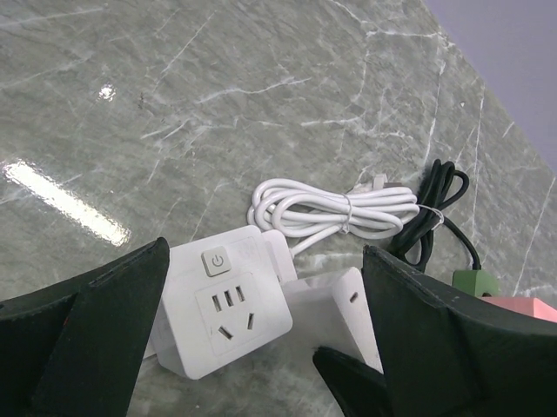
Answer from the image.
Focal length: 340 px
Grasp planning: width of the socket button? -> 1.2 cm
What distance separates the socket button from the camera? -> 16.4 cm
